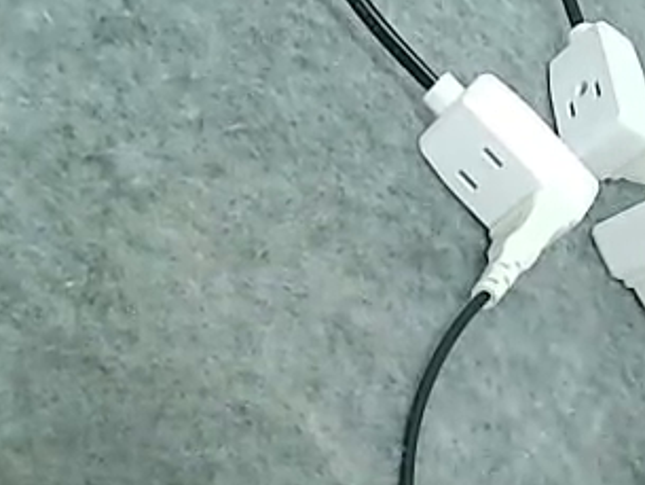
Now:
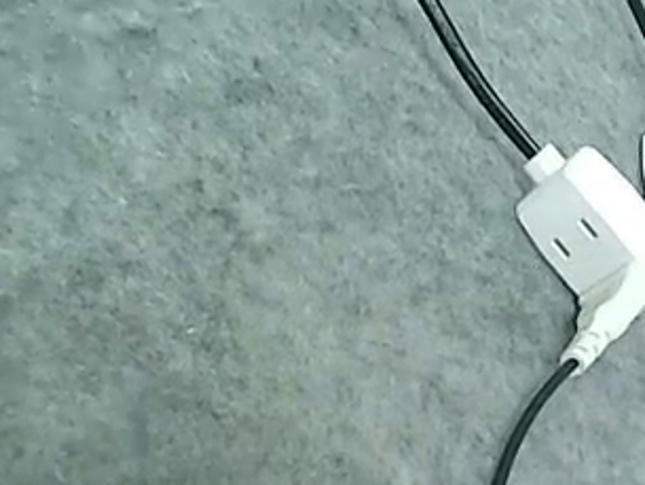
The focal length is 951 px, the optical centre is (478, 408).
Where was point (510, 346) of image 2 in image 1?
[420, 283]
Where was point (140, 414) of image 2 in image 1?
[20, 373]
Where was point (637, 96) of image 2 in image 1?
[542, 22]
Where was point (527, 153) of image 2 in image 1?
[425, 84]
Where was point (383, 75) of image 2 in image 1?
[267, 8]
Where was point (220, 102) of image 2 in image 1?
[88, 43]
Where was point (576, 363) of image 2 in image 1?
[487, 295]
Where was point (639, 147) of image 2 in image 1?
[546, 74]
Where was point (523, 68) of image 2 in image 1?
out of view
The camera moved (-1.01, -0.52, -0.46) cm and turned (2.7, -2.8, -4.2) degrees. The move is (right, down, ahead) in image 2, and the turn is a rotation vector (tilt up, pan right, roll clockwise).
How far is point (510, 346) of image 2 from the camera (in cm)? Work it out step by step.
In image 1: (420, 283)
Lens distortion: small
With the camera's turn undone = (420, 283) rotated by (-2.7, 2.8, 4.2) degrees = (474, 326)
Shift in x = 474 - 510 = -36 px
Pixels from centre = 474 - 478 = -4 px
Depth = (focal length * move right - pixels from centre * move ahead) / shift = (951 * (-1.01) - (-4) * (-0.46)) / (-36) = (-960.51 - 1.84) / (-36) = -962.35 / (-36) = 26.7 cm
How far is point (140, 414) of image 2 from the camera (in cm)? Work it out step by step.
In image 1: (20, 373)
Lens distortion: small
With the camera's turn undone = (20, 373) rotated by (-2.7, 2.8, 4.2) degrees = (79, 387)
Shift in x = 79 - 140 = -61 px
Pixels from centre = 79 - 478 = -399 px
Depth = (focal length * move right - pixels from centre * move ahead) / shift = (951 * (-1.01) - (-399) * (-0.46)) / (-61) = (-960.51 - 183.54) / (-61) = -1144.05 / (-61) = 18.8 cm
